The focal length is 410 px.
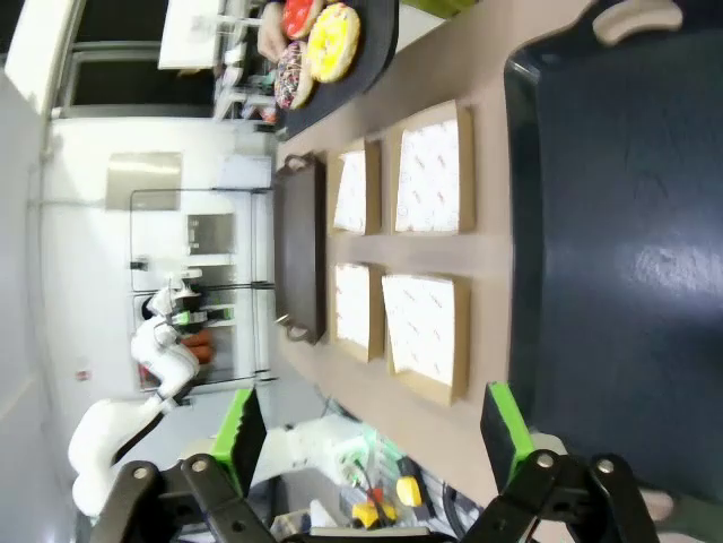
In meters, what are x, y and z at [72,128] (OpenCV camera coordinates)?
(-3.164, -1.671, 3.469)

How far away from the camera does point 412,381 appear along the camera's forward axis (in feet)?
1.740

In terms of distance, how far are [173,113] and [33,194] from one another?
178.9 cm

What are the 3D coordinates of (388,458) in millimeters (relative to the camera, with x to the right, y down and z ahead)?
(58, 406, 884)

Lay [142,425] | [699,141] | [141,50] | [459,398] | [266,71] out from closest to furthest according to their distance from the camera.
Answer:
[699,141] → [459,398] → [142,425] → [266,71] → [141,50]

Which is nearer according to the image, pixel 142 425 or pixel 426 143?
pixel 426 143

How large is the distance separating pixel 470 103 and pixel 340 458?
2.737 ft

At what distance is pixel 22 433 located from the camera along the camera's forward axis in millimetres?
2401

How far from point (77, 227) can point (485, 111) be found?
441.6 cm

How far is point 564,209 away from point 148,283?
14.151 ft

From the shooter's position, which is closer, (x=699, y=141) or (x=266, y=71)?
(x=699, y=141)

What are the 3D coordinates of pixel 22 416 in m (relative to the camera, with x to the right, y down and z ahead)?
(-2.890, 1.146, 2.475)

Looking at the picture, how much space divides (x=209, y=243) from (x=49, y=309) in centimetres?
193.4

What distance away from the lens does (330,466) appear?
940 millimetres

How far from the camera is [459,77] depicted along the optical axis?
436 mm

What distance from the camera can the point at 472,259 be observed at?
1.452 ft

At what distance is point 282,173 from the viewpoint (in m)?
0.968

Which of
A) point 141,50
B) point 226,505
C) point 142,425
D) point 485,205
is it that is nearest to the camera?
point 226,505

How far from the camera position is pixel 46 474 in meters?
2.702

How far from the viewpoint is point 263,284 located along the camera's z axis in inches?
175.91

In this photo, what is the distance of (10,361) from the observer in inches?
96.69

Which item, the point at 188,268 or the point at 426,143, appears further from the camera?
the point at 188,268

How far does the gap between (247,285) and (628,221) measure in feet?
14.357
